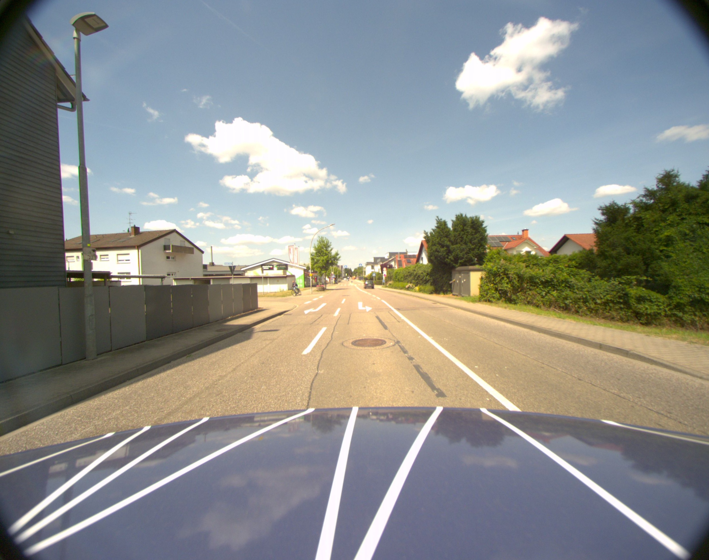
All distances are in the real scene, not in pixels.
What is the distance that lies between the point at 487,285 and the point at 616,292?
5.62 metres

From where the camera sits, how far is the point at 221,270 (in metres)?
65.6

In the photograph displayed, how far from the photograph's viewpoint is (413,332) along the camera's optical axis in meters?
7.64

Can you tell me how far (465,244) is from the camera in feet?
60.4

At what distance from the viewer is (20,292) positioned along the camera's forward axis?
6.20 m

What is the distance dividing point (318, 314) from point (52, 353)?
9.28 m

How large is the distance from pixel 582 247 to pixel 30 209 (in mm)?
51507

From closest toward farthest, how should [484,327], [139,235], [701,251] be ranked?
[484,327], [701,251], [139,235]

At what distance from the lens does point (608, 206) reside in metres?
15.2

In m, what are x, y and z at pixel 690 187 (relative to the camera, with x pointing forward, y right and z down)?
(14.68, 19.75, -5.61)

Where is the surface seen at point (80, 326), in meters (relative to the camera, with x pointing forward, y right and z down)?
(4.81, -5.33, 0.83)

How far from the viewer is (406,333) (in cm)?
773

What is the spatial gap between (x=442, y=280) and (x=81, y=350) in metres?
20.7

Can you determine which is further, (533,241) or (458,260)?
(533,241)

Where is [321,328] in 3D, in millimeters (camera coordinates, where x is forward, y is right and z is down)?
(9027, -1245, 1658)

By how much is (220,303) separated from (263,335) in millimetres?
3062

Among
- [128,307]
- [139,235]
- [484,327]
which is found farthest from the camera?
[139,235]

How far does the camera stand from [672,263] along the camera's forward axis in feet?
39.0

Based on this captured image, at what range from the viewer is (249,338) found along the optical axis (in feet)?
25.5

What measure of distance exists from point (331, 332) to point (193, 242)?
47.2m

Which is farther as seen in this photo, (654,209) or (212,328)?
(654,209)

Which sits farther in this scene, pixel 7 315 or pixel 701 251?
pixel 701 251

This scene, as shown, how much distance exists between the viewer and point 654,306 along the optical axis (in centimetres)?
1168
